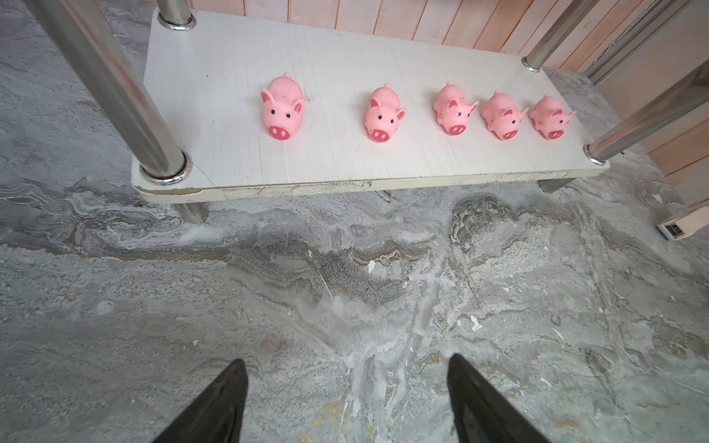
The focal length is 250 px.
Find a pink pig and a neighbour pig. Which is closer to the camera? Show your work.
Pink pig: pixel (284, 103), depth ≈ 18.5 cm
Neighbour pig: pixel (550, 119), depth ≈ 28.1 cm
Comparison: 18.5 < 28.1
Closer to the camera: pink pig
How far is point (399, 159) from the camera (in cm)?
22.5
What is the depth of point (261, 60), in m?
0.236
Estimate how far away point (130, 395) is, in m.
0.168
